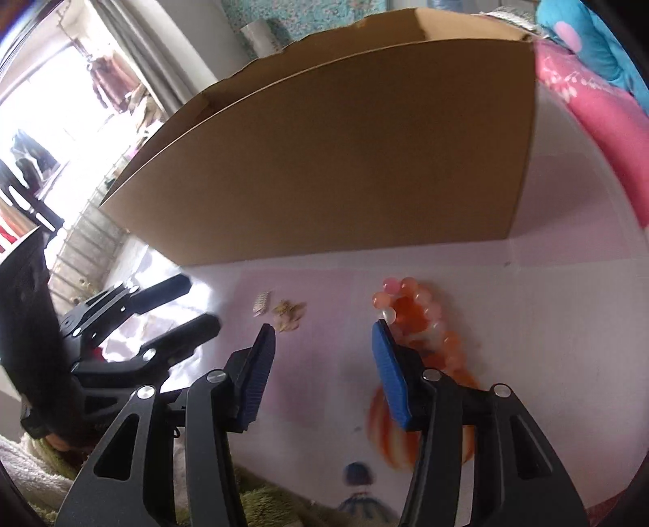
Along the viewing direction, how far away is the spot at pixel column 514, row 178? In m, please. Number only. 0.084
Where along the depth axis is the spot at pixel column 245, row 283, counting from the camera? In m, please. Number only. 0.179
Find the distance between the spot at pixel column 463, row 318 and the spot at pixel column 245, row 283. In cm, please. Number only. 14.7
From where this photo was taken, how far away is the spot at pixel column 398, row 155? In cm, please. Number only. 9.2
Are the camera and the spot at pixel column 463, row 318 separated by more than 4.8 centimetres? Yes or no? yes
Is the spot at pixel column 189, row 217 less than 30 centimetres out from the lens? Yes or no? yes
